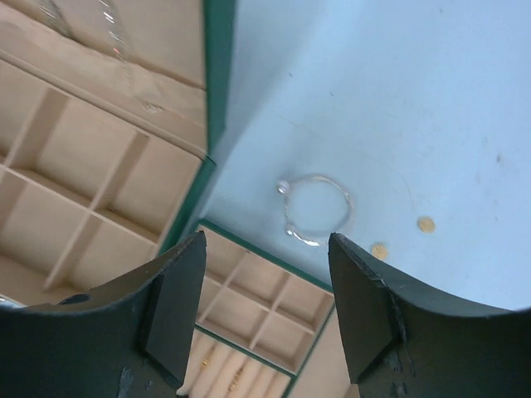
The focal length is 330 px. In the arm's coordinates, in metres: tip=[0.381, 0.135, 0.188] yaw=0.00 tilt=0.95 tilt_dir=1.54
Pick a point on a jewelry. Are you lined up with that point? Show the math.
Jewelry: pixel (286, 186)
Spot straight below the gripper: (257, 218)
Offset right in the picture ≈ 0.028 m
Offset up in the picture ≈ 0.031 m
Picture right, in the arm's axes = (cos(yaw), sin(yaw)) = (cos(0.00), sin(0.00)) = (1.000, 0.000)
Picture up, in the arm's axes = (-sin(yaw), cos(yaw)) = (0.000, 1.000)
Move = offset right · picture right + offset up · picture up = 0.028 · (1.000, 0.000) + 0.031 · (0.000, 1.000) = (0.028, 0.031) m
New position = tip + move = (0.381, 0.135) + (0.028, 0.031) = (0.409, 0.166) m
Distance to move = √(0.028² + 0.031²) = 0.042 m
Lined up (within 0.02 m)? 0.042 ≥ 0.02, so no
